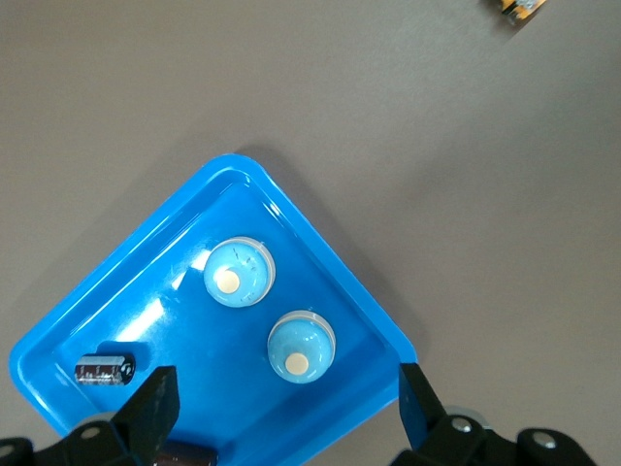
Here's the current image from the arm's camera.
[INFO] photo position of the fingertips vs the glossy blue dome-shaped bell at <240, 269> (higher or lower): lower
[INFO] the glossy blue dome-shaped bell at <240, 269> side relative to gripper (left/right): left
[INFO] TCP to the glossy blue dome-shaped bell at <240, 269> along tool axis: 16.3 cm
